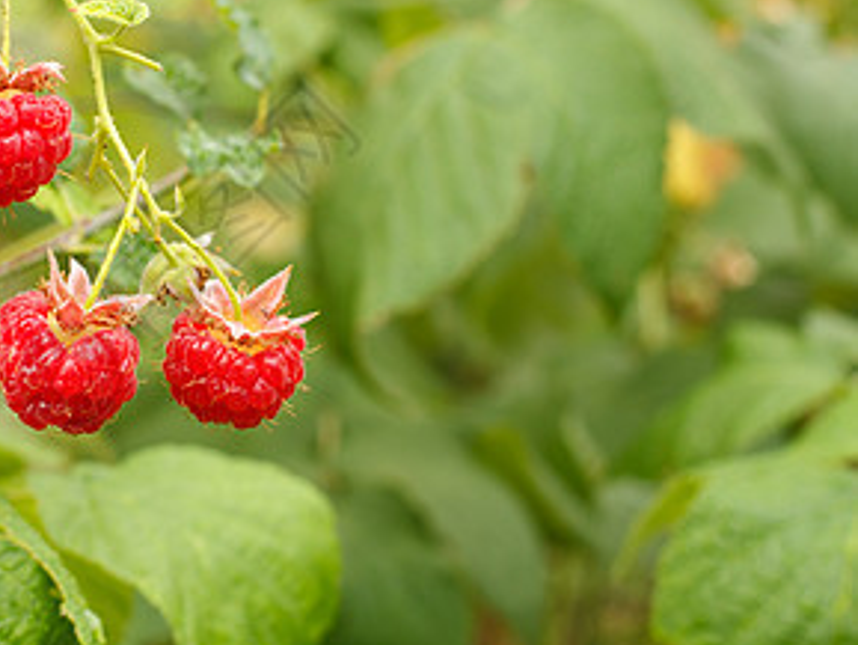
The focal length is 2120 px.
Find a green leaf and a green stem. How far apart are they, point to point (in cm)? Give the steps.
Green leaf: pixel (598, 138), depth ≈ 52.4 cm
Green stem: pixel (117, 236), depth ≈ 27.6 cm
Difference across the image ≈ 11.3 cm
Depth difference = 52.4 − 27.6 = 24.8 cm
Total distance = √(difference across the image² + depth difference²) = √(11.3² + 24.8²) = 27.3 cm
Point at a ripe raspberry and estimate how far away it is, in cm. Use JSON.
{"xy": [66, 355], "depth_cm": 27.6}
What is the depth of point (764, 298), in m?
0.713
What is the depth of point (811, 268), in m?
0.705
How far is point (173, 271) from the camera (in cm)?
28.6
